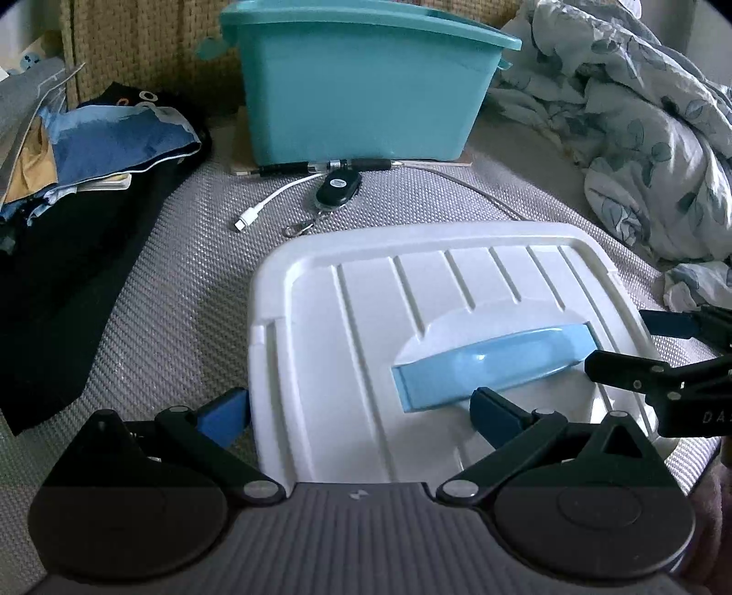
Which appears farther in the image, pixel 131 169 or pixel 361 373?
pixel 131 169

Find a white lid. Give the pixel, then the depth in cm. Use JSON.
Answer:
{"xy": [411, 298], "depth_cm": 17.0}

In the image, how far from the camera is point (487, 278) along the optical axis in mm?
183

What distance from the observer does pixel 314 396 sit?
0.137 meters

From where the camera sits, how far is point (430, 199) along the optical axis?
283 mm

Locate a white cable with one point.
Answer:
(249,217)

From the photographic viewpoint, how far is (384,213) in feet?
0.868

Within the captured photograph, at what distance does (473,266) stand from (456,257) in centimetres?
1.1

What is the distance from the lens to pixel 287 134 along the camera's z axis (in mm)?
258

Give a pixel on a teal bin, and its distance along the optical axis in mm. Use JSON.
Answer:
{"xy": [357, 92], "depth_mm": 239}

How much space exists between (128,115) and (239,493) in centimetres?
36.7

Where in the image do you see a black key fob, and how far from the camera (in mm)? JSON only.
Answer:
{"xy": [336, 187], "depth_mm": 263}

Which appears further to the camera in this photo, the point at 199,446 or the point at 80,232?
the point at 80,232

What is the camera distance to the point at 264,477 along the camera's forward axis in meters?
0.065

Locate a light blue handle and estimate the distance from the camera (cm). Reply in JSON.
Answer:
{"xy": [494, 366], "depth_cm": 15.5}

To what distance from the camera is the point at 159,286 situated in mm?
201

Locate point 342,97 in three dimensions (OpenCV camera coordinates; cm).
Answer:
(-1.5, -17.0, 24.1)

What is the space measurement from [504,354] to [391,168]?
0.220 metres

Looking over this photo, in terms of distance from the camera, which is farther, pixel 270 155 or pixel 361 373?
pixel 270 155

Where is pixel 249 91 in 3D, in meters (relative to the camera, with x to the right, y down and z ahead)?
(-0.090, -0.172, 0.224)

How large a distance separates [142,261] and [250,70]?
6.54 inches

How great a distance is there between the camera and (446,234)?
190mm
